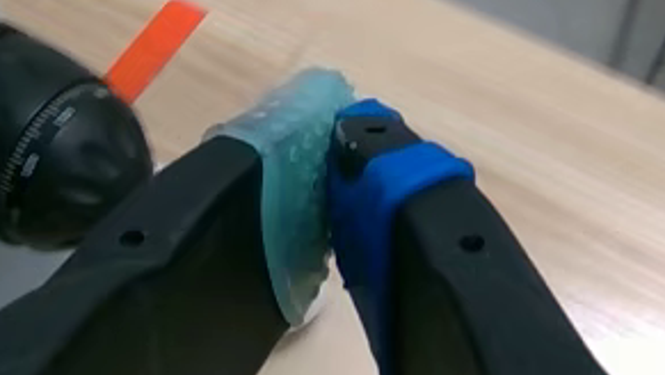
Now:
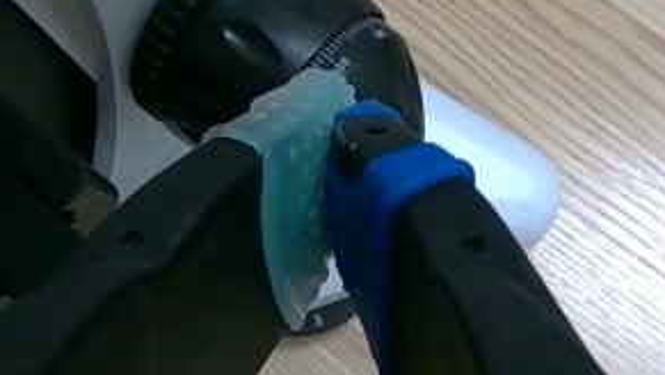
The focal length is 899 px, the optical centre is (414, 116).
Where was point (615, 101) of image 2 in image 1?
hidden
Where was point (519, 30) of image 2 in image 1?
hidden
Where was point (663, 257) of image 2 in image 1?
hidden
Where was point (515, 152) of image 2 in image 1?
hidden
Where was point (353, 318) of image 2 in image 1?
out of view
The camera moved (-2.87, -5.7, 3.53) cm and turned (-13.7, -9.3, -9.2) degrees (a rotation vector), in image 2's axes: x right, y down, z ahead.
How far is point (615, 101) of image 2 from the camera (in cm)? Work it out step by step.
Match in image 1: hidden, so can't triangulate
Depth ≈ 36.0 cm
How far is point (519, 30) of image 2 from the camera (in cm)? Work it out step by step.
Match in image 1: hidden, so can't triangulate
Depth ≈ 37.0 cm
